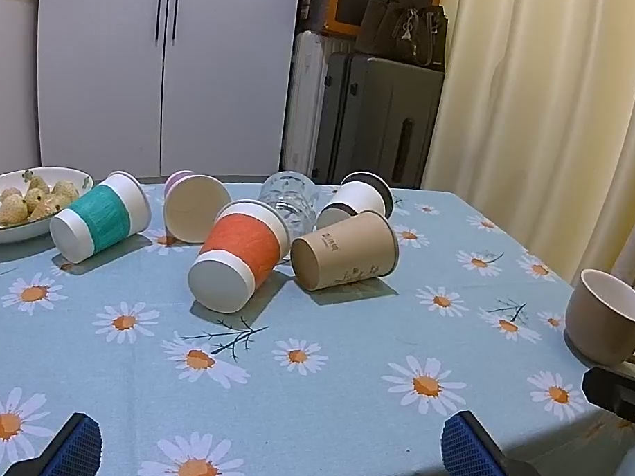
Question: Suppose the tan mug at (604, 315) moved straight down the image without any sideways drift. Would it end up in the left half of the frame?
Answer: no

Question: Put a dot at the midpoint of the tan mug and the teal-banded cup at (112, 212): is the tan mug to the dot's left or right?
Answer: right

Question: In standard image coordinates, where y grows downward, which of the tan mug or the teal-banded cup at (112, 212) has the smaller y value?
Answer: the teal-banded cup

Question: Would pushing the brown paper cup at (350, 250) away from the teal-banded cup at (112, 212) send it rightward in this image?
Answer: yes

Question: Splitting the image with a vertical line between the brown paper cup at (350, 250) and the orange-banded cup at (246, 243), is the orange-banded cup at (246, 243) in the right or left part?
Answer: left

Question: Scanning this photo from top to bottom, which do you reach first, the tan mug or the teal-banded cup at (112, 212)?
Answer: the teal-banded cup

